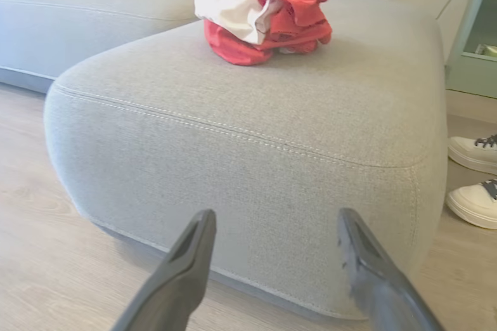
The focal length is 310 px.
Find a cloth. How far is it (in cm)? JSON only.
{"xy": [286, 24], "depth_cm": 39.0}
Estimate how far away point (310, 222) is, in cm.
33.4
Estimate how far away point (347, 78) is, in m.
0.396
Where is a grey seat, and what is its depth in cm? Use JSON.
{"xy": [291, 138], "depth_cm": 32.4}
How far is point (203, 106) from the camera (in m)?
0.356
